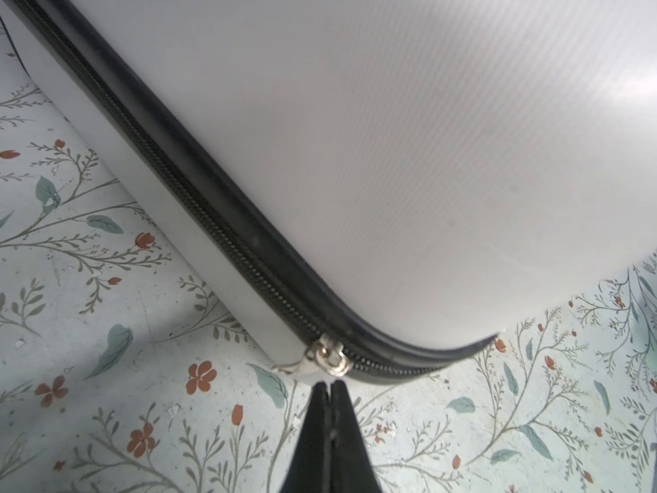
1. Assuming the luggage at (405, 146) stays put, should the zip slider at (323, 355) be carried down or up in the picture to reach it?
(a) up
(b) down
(a)
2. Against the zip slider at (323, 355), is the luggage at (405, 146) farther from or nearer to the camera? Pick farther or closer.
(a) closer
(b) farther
(a)
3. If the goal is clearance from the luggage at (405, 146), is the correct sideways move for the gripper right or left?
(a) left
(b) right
(a)
